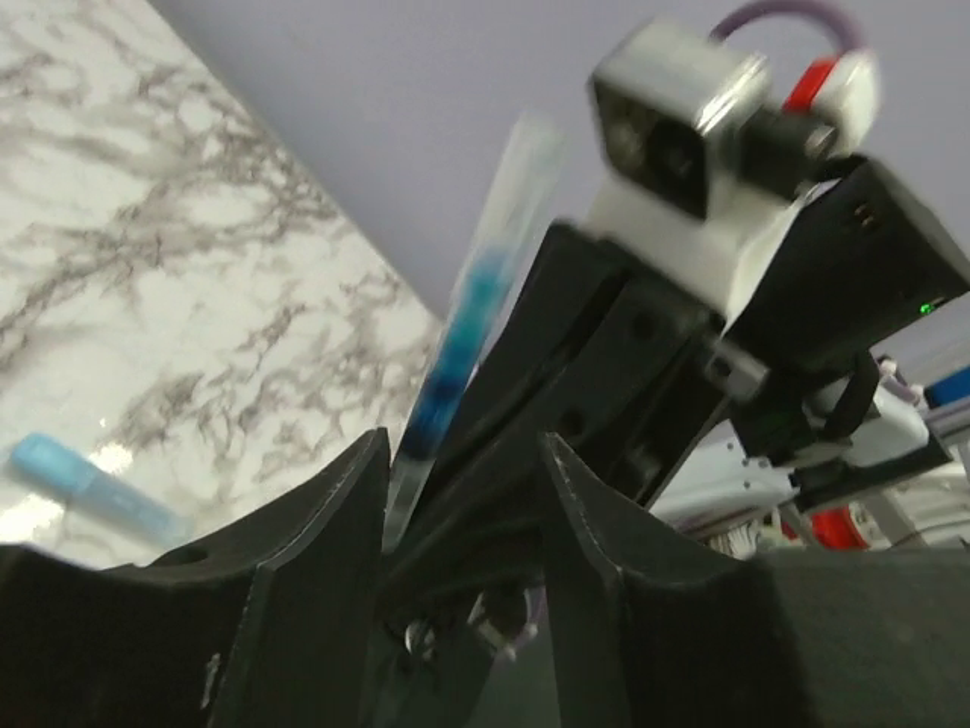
[request] left or right of the jaws: the blue pen at (38,455)
Options: left | right
[reply] left
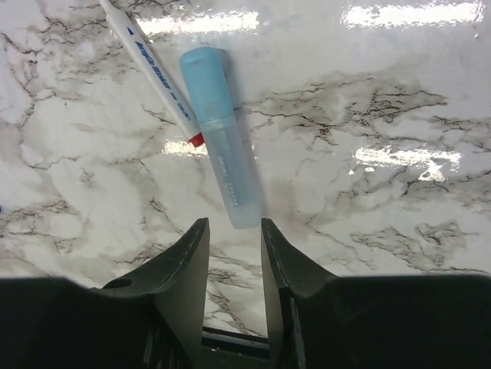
[request] left or right of the jaws: the thick pale blue marker at (202,68)
Options: right | left
[reply] left
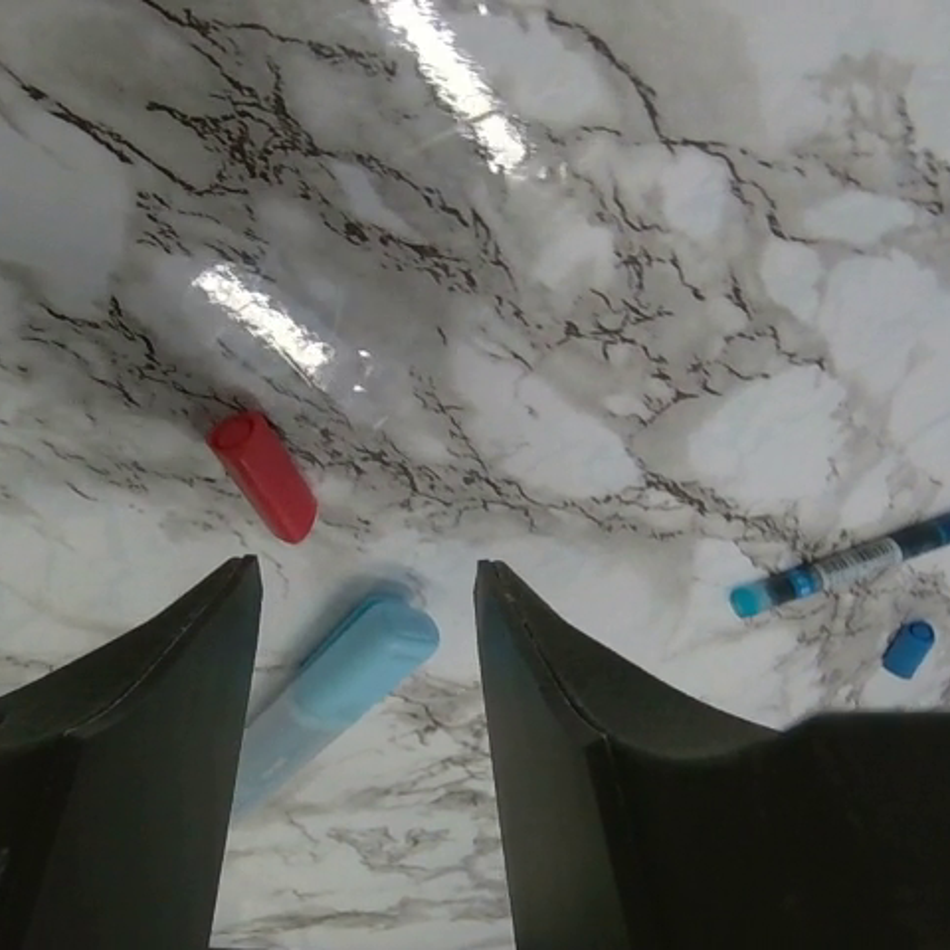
[request] left or right of the jaws: the small blue cap at (911,644)
Options: right | left
[reply] right
